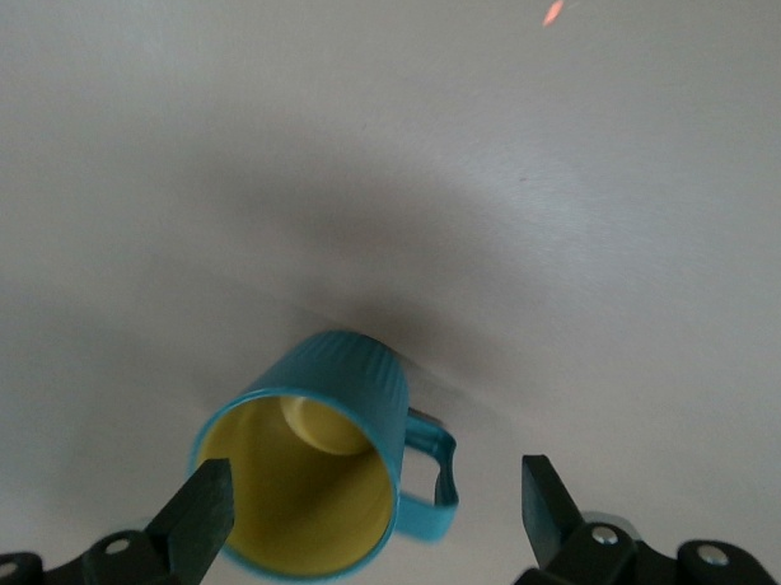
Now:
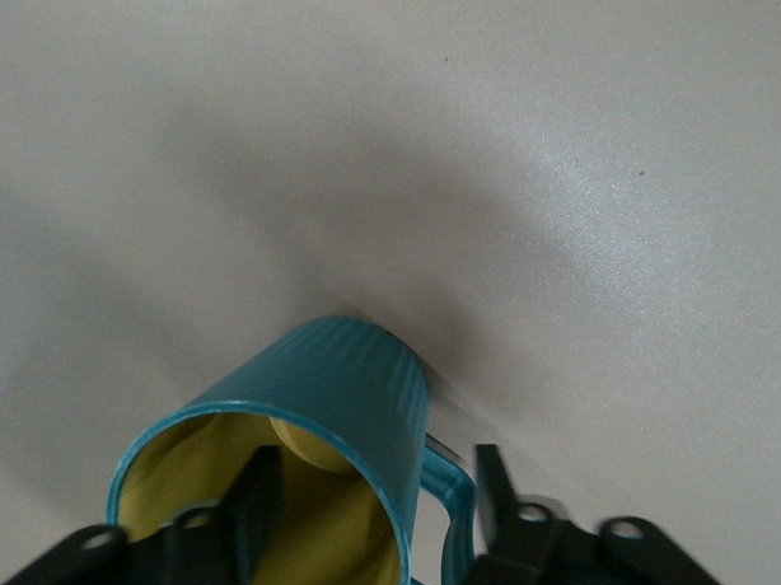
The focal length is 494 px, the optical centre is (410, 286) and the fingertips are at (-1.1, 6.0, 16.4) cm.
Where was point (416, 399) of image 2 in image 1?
[398, 387]
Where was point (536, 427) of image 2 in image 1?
[502, 391]
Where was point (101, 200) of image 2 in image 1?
[128, 280]
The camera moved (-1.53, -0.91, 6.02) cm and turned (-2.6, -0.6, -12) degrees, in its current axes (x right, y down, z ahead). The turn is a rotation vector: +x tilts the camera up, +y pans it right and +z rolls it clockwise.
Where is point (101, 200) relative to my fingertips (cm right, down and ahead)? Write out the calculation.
Match in image 1: (128, 280)
Lens distortion: small
Without the rotation = (128, 280) rotated by (2.6, 0.6, 12) degrees = (143, 200)
Parallax in x = 143 - 101 = 42 px
Pixels from centre = 143 - 410 = -267 px
Depth = (focal length * move right - pixels from centre * move ahead) / parallax = (494 * (-1.53) - (-267) * 6.02) / 42 = (-755.82 - (-1607.34)) / 42 = 851.52 / 42 = 20.3 cm
Right of the camera ~ -12.9 cm
Down from the camera ~ -3.6 cm
Offset = (right, down, depth) - fingertips = (-12.9, -3.6, 20.3) - (-1.1, 6.0, 16.4) = (-11.8, -9.6, 3.9) cm
Between the fingers? no
